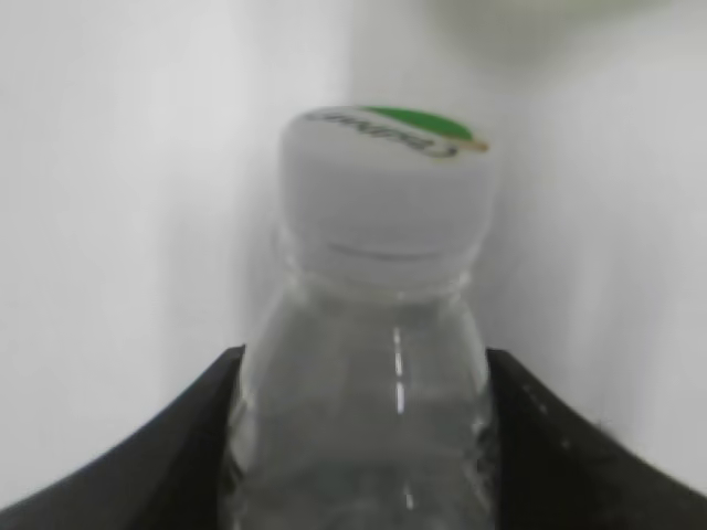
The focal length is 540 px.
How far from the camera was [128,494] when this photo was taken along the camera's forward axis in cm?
6.7

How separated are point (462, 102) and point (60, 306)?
0.430ft

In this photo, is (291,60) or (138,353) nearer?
(291,60)

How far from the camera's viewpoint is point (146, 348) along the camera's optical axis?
6.55 inches

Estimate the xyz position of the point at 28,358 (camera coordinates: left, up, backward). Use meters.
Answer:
(0.099, -0.034, -0.167)

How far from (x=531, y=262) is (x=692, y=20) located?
75 mm

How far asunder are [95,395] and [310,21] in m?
0.129

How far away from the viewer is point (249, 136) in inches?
5.92

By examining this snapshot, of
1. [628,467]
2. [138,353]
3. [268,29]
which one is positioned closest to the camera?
[628,467]

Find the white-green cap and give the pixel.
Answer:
[383, 182]

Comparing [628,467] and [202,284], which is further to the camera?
[202,284]

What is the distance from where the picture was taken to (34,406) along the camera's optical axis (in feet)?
0.560

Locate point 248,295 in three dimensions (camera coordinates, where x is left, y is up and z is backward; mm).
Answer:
(32, -15, -162)

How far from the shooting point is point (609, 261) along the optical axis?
160 millimetres

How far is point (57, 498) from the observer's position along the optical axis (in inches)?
2.61

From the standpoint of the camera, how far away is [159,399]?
0.170m

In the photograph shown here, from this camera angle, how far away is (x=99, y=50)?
0.144 m

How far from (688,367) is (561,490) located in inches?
4.73
